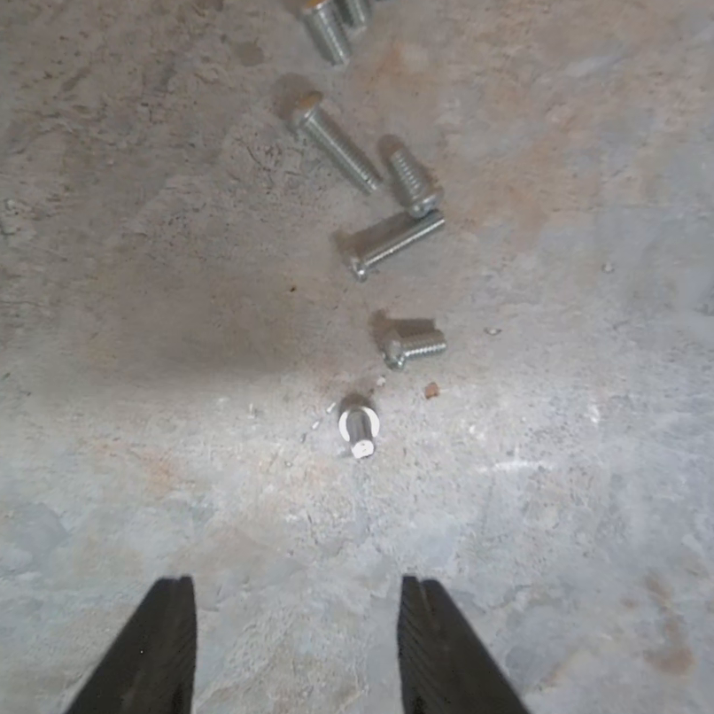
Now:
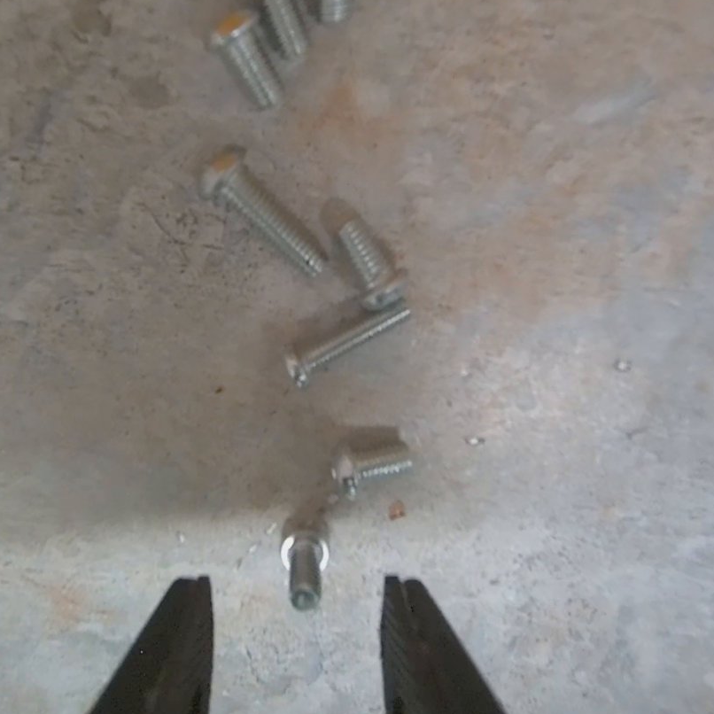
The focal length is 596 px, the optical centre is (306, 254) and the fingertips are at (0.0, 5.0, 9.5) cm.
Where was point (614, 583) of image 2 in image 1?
[606, 453]
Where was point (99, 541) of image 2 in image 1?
[192, 419]
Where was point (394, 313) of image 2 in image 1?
[431, 221]
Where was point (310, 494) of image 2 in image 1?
[362, 377]
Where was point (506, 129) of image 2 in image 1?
[515, 81]
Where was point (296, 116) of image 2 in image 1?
[358, 71]
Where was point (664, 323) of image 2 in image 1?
[639, 233]
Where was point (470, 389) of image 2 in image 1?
[490, 287]
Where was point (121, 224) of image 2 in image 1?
[223, 155]
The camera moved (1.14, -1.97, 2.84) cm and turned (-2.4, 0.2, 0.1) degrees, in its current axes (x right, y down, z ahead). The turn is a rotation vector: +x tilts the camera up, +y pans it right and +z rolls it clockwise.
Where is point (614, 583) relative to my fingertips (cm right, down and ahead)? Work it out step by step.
In image 1: (606, 453)
Lens distortion: small
Corrected for the turn = (606, 453) rotated by (2.4, -0.2, -0.1) degrees = (600, 425)
Parallax in y = 425 - 583 = -158 px
Pixels from centre = 425 - 254 = 171 px
Depth = (focal length × move down - pixels from centre × move ahead) / parallax = (596 × (-1.97) - 171 × 2.84) / (-158) = (-1174.12 - 485.64) / (-158) = -1659.76 / (-158) = 10.5 cm
Right of the camera ≈ 5.4 cm
Down from the camera ≈ 5.4 cm
From the fingertips = (right, down, depth) - fingertips = (5.4, 5.4, 10.5) - (0.0, 5.0, 9.5) = (5.4, 0.4, 1.0) cm
Between the fingers? no
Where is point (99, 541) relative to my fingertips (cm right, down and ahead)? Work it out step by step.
In image 1: (192, 419)
Lens distortion: small
Corrected for the turn = (192, 419) rotated by (2.4, -0.2, -0.1) degrees = (191, 393)
Parallax in y = 393 - 541 = -148 px
Pixels from centre = 393 - 254 = 139 px
Depth = (focal length × move down - pixels from centre × move ahead) / parallax = (596 × (-1.97) - 139 × 2.84) / (-148) = (-1174.12 - 394.76) / (-148) = -1568.88 / (-148) = 10.6 cm
Right of the camera ≈ -3.6 cm
Down from the camera ≈ 4.7 cm
From the fingertips = (right, down, depth) - fingertips = (-3.6, 4.7, 10.6) - (0.0, 5.0, 9.5) = (-3.6, -0.3, 1.1) cm
Between the fingers? maybe
